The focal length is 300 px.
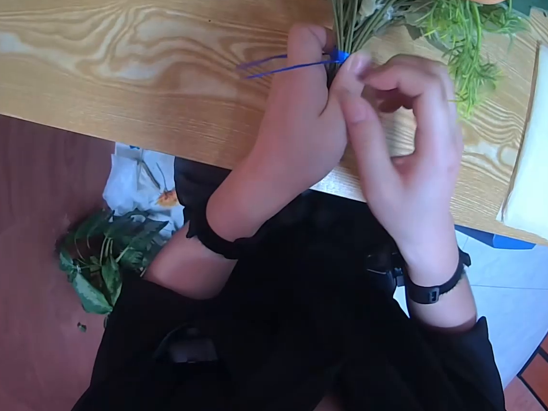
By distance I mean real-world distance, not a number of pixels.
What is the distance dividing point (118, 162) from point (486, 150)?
41.27 inches

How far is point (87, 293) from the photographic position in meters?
0.774

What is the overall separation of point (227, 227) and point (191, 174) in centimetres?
26.9

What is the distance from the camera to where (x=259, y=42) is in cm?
25.7

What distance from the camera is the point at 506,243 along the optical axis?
676mm

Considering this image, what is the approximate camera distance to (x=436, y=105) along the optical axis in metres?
0.145

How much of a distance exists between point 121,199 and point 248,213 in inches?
33.60

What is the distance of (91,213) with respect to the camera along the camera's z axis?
0.923 m

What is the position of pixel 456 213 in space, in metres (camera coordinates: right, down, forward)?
(0.230, 0.014, 0.324)

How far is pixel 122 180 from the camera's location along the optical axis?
922 millimetres

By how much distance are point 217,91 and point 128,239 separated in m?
0.801

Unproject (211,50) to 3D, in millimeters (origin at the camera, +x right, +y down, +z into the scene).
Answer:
(-63, -151, 258)

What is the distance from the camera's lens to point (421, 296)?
0.855 feet

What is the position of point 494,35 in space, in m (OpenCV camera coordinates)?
(0.280, -0.212, 0.249)

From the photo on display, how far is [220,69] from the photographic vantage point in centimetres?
26.5

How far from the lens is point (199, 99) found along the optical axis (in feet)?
0.895

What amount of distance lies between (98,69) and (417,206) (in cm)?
33.2

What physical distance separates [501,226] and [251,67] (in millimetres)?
396
